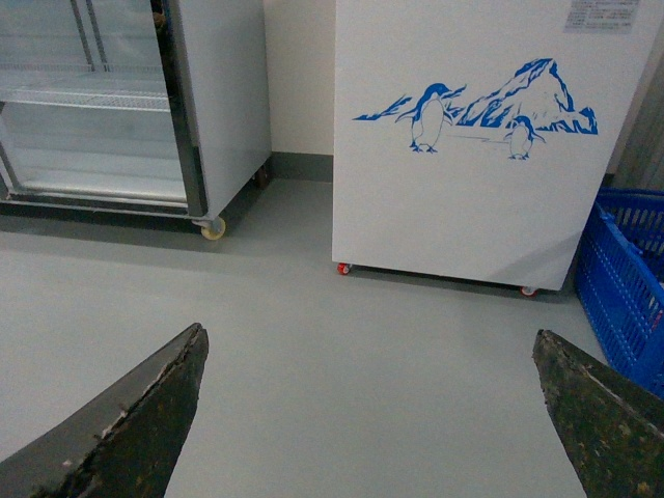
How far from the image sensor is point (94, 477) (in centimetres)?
6.1

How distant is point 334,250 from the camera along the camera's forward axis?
3.108 ft

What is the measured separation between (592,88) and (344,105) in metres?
0.41

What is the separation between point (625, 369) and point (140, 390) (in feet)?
2.77

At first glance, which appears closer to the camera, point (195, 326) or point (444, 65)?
point (195, 326)

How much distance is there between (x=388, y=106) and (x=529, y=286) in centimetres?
47.9

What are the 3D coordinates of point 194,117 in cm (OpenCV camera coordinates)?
(-28.7, -28.7, 86.4)

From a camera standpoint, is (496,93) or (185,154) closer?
(496,93)

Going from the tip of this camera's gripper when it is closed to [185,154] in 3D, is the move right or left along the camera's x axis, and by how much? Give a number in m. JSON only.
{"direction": "left", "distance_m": 0.339}

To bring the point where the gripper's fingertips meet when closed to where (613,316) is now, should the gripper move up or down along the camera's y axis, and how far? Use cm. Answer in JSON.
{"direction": "down", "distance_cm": 9.2}

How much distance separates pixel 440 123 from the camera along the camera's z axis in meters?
0.76

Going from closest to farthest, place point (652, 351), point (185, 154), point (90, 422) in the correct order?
point (90, 422)
point (652, 351)
point (185, 154)

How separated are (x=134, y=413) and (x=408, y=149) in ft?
2.57

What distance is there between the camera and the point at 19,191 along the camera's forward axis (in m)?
1.07

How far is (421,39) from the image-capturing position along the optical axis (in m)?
0.69

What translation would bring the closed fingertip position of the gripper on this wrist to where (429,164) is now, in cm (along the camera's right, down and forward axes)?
(17.9, -19.6, 69.9)

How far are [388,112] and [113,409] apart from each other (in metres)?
0.77

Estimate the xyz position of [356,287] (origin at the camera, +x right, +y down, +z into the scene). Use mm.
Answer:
(58, 78, 976)

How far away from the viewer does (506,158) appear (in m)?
0.76

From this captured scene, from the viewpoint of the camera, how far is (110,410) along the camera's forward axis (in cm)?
6.9

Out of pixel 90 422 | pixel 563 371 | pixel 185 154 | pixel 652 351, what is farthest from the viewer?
pixel 185 154

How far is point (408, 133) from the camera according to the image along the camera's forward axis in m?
0.78

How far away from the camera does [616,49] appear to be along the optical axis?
0.63m

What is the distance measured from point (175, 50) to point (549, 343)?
35.05 inches

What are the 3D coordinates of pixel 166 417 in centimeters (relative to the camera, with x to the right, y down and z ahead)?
(-3.2, 3.2, 8.0)

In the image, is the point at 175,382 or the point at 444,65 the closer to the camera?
the point at 175,382

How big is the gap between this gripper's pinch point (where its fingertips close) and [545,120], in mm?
749
